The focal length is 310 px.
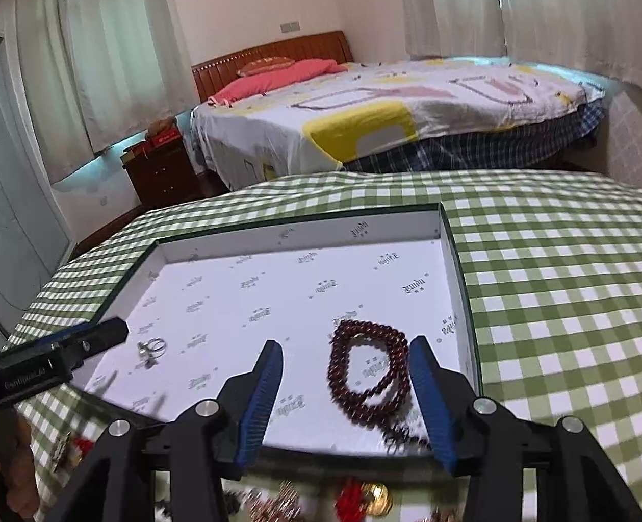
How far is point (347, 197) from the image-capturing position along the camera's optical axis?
0.358 m

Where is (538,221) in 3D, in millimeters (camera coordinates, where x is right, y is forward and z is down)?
(221, 262, -43)

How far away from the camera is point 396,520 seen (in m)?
0.110

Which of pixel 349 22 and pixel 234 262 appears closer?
pixel 234 262

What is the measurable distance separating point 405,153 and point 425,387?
0.542 metres

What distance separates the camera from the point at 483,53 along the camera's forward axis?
4.107 feet

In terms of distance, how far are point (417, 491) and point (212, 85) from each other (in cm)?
258.3

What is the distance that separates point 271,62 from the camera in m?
1.892

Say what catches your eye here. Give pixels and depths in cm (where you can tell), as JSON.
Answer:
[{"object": "tray", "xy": [455, 247], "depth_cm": 20.6}, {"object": "red-tasselled gold charm", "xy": [374, 497], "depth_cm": 11.8}, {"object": "green checked tablecloth", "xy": [583, 288], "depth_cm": 18.2}, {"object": "dark red bead bracelet", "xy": [371, 372]}]

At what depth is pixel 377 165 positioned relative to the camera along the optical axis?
551 mm

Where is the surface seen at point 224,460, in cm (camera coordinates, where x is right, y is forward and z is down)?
(-2.4, 6.1, 4.7)

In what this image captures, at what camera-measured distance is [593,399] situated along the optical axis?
0.118m

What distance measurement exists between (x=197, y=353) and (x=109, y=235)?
2.495 metres

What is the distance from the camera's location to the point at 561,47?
0.835 m

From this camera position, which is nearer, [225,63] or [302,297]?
[302,297]

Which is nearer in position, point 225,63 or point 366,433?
point 366,433

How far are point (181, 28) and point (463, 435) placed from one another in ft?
8.614

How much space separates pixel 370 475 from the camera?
0.133 metres
